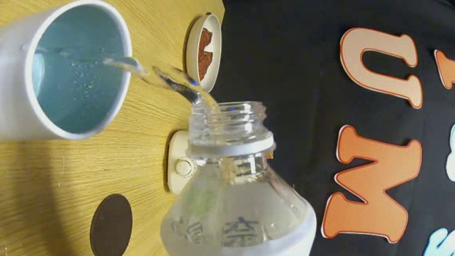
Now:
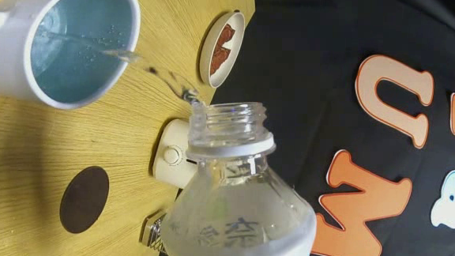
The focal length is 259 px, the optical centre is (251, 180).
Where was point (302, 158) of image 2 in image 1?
[310, 140]
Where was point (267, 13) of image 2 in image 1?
[237, 9]
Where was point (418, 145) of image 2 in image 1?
[416, 106]
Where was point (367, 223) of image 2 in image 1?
[387, 191]
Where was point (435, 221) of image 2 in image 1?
[452, 176]
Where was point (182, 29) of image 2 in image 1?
[162, 41]
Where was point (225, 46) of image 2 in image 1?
[207, 49]
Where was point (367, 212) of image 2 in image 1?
[385, 181]
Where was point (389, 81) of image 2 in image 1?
[372, 51]
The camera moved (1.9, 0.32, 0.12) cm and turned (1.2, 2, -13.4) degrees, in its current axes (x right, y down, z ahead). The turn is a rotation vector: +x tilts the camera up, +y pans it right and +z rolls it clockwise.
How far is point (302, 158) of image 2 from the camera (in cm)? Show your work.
Same point in image 1: (310, 140)
Lens distortion: too large to triangulate
Depth ~ 71.9 cm
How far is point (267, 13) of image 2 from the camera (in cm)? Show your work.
Same point in image 1: (237, 9)
Lens distortion: too large to triangulate
Depth ~ 72.9 cm
